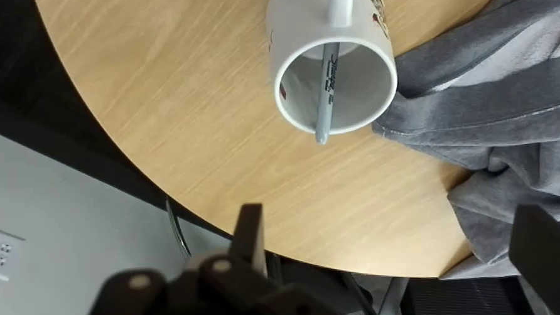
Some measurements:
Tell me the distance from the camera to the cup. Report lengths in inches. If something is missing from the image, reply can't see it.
12.6 inches
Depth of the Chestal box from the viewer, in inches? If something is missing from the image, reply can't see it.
can't see it
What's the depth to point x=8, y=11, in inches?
50.3 inches
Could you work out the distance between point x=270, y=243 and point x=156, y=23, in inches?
14.7 inches
